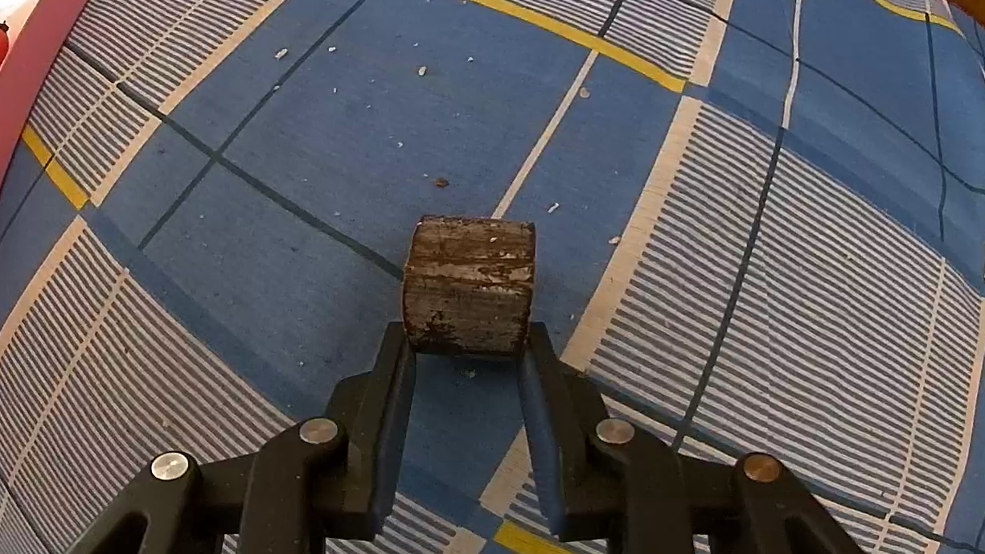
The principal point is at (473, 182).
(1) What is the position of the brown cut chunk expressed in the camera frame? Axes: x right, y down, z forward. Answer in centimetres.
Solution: (0.1, 1.6, 10.2)
